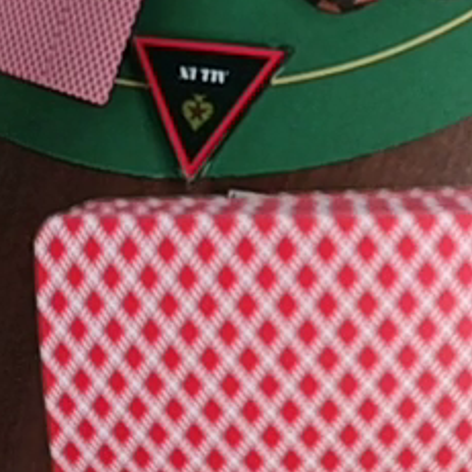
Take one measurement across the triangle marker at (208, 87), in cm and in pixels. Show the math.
Physical size ≈ 4.8 cm
Edge pixels: (203, 165), (211, 41)
Size in the image = √((211 - 203)² + (165 - 41)²) = 124 px
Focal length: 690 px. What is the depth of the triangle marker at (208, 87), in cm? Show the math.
Distance from the camera = focal length × physical size / size in the image = 690 × 4.8 / 124 = 26.7 cm
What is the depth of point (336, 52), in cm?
27.4
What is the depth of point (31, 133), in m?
0.268
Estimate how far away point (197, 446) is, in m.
0.064
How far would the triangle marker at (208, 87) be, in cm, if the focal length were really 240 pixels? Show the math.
Distance from the camera = focal length × physical size / size in the image = 240 × 4.8 / 124 = 9.3 cm
